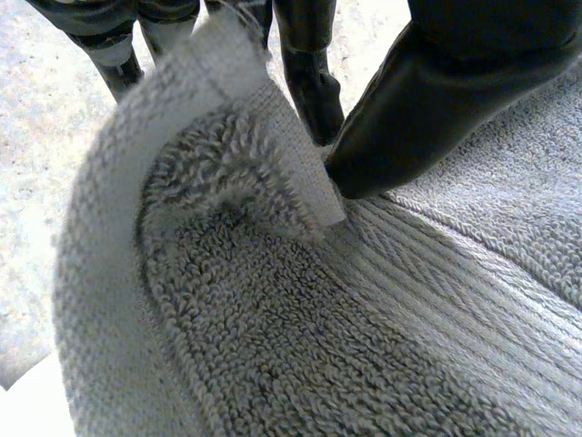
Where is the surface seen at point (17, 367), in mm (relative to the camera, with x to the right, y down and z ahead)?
(-372, 198, 480)

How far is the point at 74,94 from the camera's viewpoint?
479mm

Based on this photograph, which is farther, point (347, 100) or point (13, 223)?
point (347, 100)

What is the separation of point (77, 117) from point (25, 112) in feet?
0.191

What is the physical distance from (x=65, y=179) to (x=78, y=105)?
103mm

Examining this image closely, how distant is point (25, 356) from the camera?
19.07 inches

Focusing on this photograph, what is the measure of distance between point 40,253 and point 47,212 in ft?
0.186

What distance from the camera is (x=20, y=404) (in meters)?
0.395

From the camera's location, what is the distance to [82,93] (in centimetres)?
48.3

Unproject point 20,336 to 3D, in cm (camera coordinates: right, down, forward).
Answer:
(-36.9, 15.6, 48.1)

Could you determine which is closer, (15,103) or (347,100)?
(15,103)

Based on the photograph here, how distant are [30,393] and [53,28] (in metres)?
0.455

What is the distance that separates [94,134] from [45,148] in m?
0.062

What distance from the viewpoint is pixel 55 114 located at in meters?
0.473

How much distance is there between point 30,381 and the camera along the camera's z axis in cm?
44.5

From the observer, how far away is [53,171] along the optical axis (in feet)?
1.568

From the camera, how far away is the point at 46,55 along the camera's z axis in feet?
1.518

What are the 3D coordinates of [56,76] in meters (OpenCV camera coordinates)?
(-0.312, -0.192, 0.469)

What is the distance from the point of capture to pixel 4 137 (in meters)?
0.453

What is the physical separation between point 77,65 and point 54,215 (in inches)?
8.11
